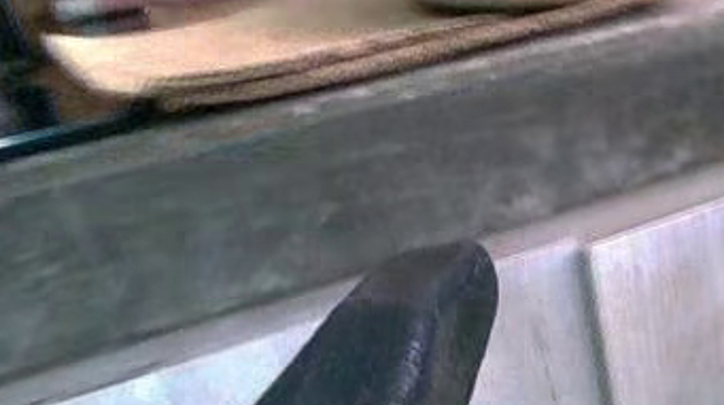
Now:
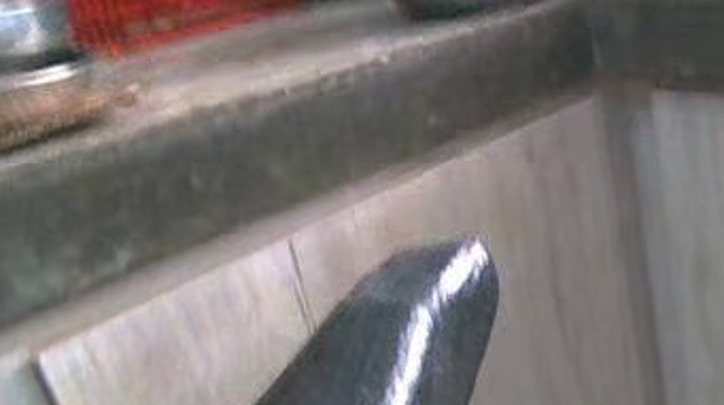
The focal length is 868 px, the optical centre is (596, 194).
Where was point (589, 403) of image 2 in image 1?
out of view
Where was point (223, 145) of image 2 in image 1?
out of view
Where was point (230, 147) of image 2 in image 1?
out of view
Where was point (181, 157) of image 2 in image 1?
out of view
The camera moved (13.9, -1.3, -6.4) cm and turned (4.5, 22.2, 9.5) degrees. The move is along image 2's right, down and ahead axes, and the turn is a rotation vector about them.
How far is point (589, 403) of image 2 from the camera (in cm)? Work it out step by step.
In image 1: out of view, so can't triangulate
Depth ≈ 82.5 cm
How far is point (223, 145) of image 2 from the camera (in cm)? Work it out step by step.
In image 1: out of view, so can't triangulate
Depth ≈ 51.7 cm
